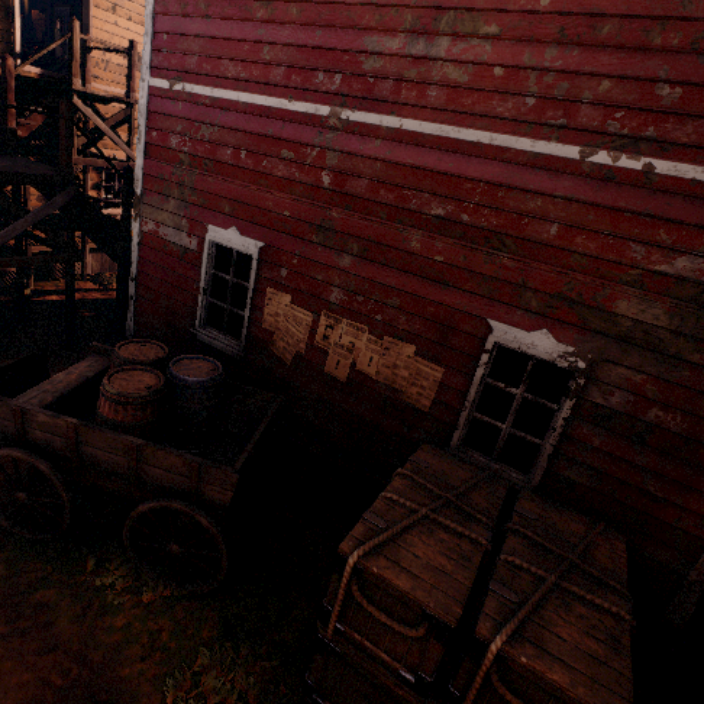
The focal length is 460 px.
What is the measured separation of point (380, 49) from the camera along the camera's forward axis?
4.64m

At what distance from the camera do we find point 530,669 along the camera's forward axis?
128 inches

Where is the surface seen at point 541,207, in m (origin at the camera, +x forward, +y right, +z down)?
(4.38, 1.74, -1.35)

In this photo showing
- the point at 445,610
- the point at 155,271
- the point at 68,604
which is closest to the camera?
the point at 445,610

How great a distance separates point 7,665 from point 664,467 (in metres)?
6.06

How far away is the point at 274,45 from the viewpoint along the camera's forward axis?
5.16m

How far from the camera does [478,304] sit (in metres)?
4.87

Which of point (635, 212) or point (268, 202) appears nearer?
point (635, 212)

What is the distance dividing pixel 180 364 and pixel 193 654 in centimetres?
290

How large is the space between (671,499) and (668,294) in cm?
189

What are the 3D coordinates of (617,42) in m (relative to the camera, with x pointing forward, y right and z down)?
(3.81, 2.15, -2.53)

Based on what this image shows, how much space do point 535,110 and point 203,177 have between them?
414 centimetres

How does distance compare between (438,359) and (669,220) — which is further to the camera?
(438,359)

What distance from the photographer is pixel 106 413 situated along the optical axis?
4574 millimetres

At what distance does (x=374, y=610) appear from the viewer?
3709 mm

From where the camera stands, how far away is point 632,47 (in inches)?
149

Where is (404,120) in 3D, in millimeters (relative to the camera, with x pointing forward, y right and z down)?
(4712, 533, -2396)

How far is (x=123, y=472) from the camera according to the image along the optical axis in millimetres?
4692

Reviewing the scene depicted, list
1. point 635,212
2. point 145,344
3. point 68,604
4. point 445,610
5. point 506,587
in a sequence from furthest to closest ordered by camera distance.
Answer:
point 145,344 > point 68,604 > point 635,212 > point 506,587 > point 445,610

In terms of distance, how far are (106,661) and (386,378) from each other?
3852mm

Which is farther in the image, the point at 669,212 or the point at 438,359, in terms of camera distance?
the point at 438,359

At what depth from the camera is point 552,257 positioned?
4.46 m

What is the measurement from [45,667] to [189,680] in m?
1.25
